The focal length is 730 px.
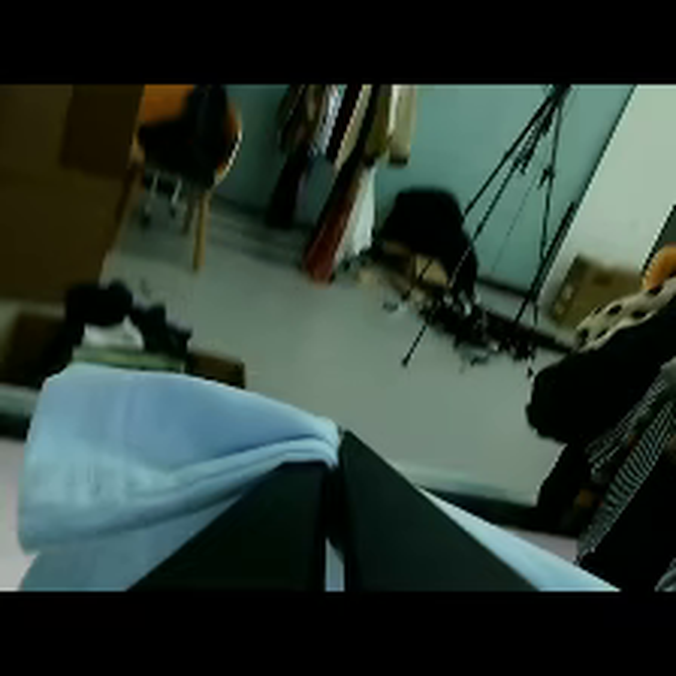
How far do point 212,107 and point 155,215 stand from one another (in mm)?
1276

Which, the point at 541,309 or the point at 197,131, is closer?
the point at 197,131

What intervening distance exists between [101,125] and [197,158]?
0.755 meters

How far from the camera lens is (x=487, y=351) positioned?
4.764 meters

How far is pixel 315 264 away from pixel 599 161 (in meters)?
2.026

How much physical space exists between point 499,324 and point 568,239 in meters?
0.783

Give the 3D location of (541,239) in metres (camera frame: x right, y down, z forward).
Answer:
(1.566, -0.760, 5.022)

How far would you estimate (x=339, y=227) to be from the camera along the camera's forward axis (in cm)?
454.7

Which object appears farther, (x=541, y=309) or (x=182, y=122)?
(x=541, y=309)

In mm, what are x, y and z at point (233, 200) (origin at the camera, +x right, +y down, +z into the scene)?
(-549, -1001, 4875)

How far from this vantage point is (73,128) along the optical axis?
10.101ft

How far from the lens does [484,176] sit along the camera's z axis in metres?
4.836

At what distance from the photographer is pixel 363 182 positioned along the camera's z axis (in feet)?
14.398

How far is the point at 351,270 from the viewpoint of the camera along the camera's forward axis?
16.692 feet

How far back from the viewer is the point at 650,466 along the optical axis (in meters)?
1.166

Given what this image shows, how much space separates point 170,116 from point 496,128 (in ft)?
7.108

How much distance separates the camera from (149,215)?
478.3cm

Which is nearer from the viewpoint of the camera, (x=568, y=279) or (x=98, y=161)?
(x=98, y=161)

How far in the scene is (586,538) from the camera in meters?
1.260

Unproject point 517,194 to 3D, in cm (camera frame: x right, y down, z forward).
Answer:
(136.2, -104.6, 488.9)

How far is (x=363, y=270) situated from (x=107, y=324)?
2.980m
